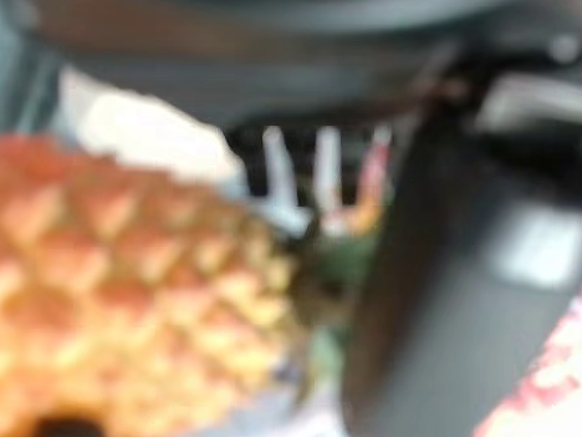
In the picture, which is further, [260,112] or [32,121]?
[32,121]

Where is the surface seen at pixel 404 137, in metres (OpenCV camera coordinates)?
(0.023, -0.016, 0.074)

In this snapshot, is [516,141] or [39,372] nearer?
[516,141]

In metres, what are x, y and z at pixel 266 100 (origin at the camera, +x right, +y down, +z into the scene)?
(-0.005, -0.023, 0.074)

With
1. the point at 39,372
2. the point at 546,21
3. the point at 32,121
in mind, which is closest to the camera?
the point at 546,21

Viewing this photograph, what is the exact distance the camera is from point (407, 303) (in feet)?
0.217

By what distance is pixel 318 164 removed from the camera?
14.1cm

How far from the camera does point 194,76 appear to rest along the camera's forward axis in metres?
0.068

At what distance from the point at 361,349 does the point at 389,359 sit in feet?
0.037

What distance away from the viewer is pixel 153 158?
37.3 cm

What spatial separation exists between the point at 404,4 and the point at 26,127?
0.352 metres

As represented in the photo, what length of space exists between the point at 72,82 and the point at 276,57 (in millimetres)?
298

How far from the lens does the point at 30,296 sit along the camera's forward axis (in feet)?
0.370

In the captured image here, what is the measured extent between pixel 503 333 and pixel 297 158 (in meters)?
0.093

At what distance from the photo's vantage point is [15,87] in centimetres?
29.4

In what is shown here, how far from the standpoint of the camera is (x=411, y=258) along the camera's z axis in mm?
63

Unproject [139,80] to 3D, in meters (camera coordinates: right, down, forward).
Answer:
(-0.026, -0.024, 0.070)

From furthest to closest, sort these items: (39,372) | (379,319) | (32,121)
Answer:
(32,121) → (39,372) → (379,319)

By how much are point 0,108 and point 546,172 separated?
36.1 centimetres

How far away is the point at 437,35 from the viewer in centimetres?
5.2

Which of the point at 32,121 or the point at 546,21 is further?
the point at 32,121

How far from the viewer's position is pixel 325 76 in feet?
0.211

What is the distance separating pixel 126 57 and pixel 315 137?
0.066 meters
